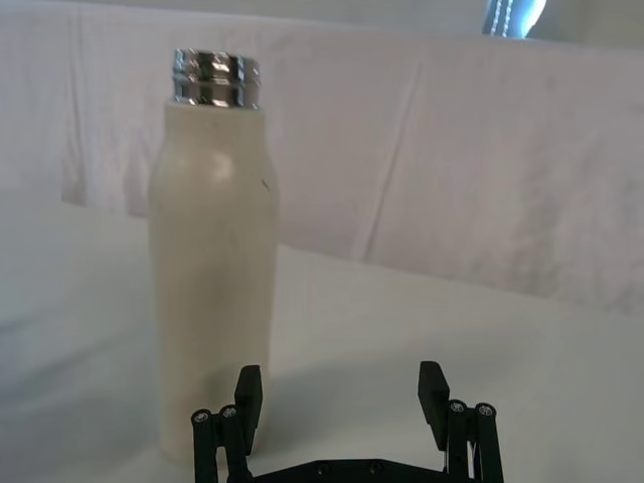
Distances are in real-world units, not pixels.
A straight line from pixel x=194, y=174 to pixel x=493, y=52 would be 46.0 centimeters long.
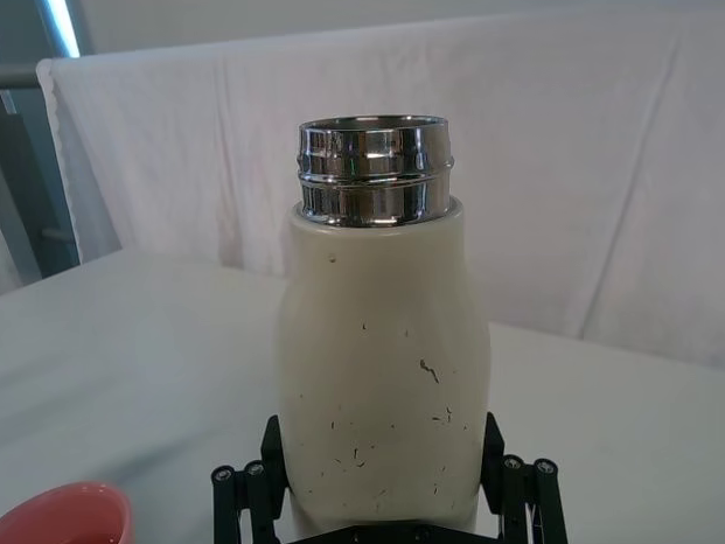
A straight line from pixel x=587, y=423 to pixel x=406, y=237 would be 32.8 centimeters long.
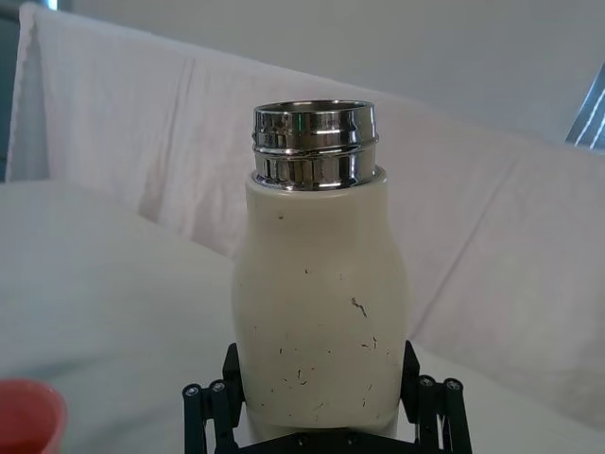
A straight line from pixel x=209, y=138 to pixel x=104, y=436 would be 49.6 centimeters long.
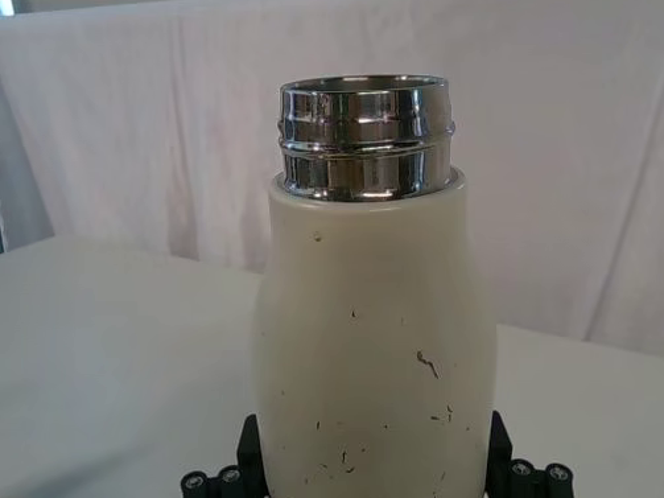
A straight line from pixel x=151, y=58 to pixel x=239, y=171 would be 18.9 centimeters long.
